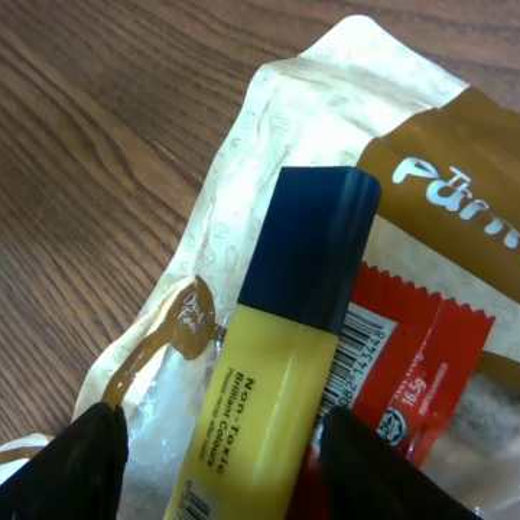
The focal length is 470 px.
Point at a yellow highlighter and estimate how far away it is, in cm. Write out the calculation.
Pixel: (280, 332)
Endpoints: (227, 333), (331, 368)
Span in pixels = sqrt((331 - 227)**2 + (368 - 333)**2) = 110 px
Real span ~ 2.3 cm
Depth = focal length * real span / span in pixels = 470 * 2.3 / 110 = 9.8 cm
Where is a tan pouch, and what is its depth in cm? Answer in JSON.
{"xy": [490, 189], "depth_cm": 11.0}
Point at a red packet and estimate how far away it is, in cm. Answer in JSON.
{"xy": [418, 363], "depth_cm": 9.5}
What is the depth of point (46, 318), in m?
0.17
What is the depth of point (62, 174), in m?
0.18
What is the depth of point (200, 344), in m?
0.12
